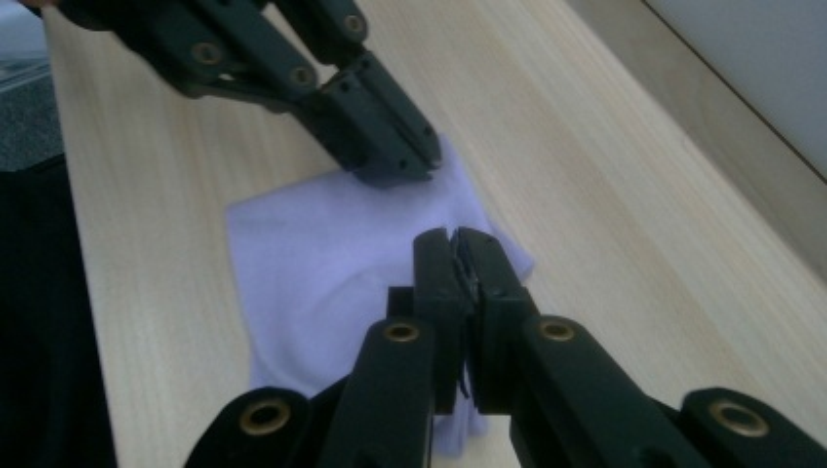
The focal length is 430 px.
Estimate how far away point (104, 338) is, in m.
0.146
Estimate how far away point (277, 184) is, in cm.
16.6
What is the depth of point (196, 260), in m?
0.155
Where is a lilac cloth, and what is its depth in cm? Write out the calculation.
Pixel: (322, 234)
Opposite edges: (245, 316), (471, 189)
Span in the image = √((471 - 245)² + (316 - 189)²) = 259 px
Physical span ≈ 9.3 cm
Distance = focal length × physical span / span in the image = 430 × 9.3 / 259 = 15.4 cm
